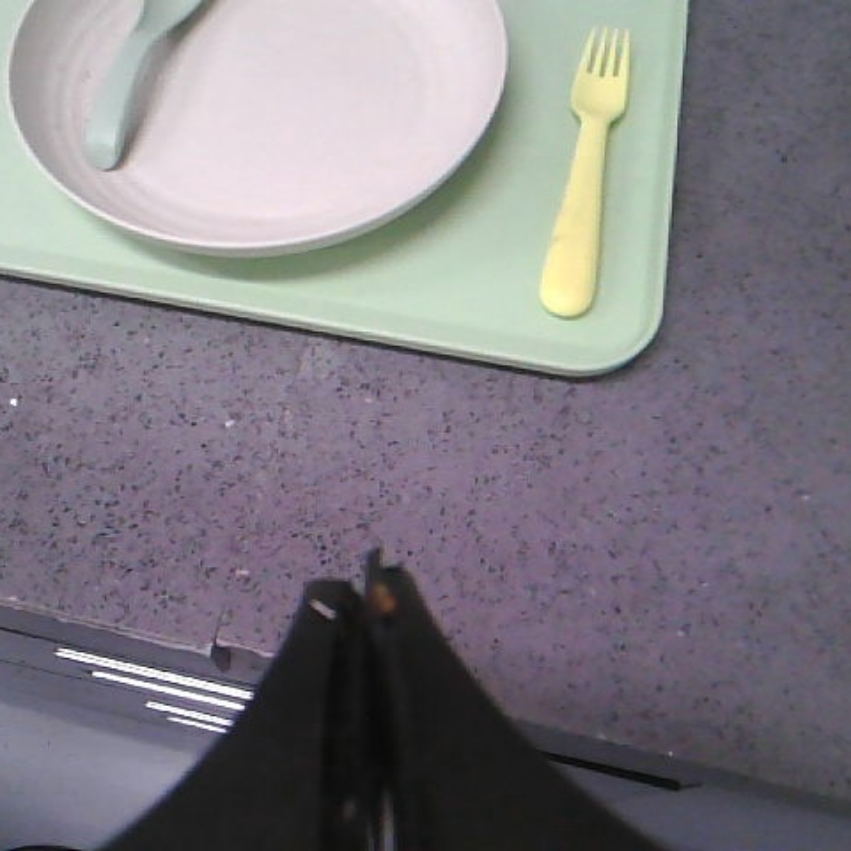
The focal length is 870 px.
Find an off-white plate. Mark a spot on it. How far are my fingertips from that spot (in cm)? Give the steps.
Where the fingertips would meet: pixel (367, 644), depth ~ 11.7 cm
Off-white plate: pixel (305, 119), depth ~ 41.2 cm
Ahead = object depth - fingertip depth = 41.2 - 11.7 = 29.5 cm
Right of the fingertips ~ -2.2 cm
Down from the fingertips ~ -16.6 cm
Distance = sqrt(ahead**2 + right**2 + down**2) = sqrt(29.5**2 + (-2.2)**2 + (-16.6)**2) = 33.9 cm
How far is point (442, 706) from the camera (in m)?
0.081
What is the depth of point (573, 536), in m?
0.319
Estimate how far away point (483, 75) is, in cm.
40.1
